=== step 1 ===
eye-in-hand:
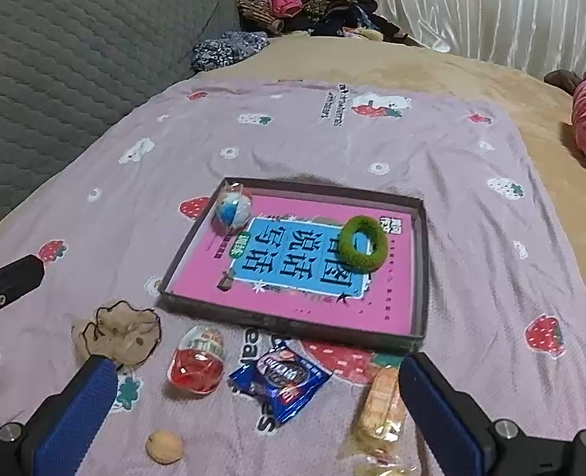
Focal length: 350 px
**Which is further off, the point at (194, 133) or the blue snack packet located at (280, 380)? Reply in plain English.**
I'd go with the point at (194, 133).

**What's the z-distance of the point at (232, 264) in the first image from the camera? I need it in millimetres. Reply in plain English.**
Roughly 440 mm from the viewpoint.

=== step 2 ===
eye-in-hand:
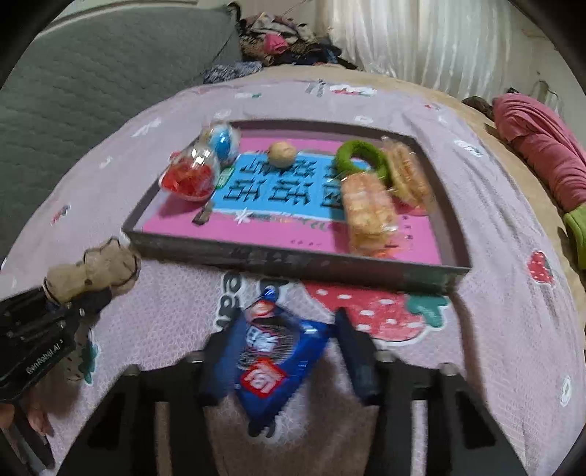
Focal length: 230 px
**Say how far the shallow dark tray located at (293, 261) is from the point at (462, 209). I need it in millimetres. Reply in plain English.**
I get 195 mm.

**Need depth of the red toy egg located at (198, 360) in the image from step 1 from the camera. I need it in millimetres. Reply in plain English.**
The depth is 310 mm.

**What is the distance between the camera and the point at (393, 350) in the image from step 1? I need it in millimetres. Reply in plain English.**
Somewhere near 337 mm.

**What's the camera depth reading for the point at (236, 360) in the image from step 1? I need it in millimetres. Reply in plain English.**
Depth: 358 mm.

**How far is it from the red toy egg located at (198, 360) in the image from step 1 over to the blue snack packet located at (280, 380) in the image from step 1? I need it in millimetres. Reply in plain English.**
It's about 81 mm.

